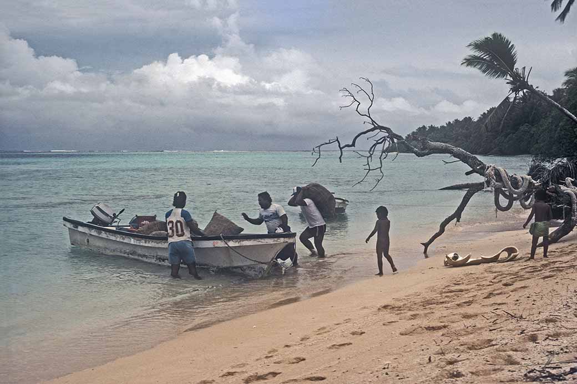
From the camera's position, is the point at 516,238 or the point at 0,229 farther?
the point at 0,229

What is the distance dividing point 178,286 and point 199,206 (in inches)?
664

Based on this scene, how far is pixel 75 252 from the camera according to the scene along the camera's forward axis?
14648 millimetres

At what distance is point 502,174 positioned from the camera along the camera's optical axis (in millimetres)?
10719

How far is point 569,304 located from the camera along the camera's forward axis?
471cm

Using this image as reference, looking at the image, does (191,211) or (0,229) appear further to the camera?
(191,211)

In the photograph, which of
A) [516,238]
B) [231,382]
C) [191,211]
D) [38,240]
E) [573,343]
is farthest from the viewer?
[191,211]

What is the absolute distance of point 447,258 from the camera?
921cm

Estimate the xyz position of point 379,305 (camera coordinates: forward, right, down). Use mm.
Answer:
(6535, 1126, 1396)

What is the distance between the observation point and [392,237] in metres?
16.4

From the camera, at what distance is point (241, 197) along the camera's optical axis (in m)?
32.7

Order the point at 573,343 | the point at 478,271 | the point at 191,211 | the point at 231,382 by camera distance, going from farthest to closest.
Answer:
1. the point at 191,211
2. the point at 478,271
3. the point at 231,382
4. the point at 573,343

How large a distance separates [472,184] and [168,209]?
1839cm

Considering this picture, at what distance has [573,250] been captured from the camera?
27.3 ft

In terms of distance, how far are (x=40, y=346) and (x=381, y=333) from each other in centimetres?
491

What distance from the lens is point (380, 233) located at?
9828 mm

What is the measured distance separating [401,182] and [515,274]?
133 feet

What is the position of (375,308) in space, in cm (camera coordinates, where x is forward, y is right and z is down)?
(637, 104, 141)

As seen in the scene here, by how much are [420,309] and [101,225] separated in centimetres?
1082

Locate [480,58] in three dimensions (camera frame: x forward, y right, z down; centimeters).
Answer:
(1373, 497, -347)

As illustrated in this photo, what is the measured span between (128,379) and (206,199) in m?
26.0

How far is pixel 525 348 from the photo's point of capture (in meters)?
3.86

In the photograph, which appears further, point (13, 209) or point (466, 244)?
point (13, 209)
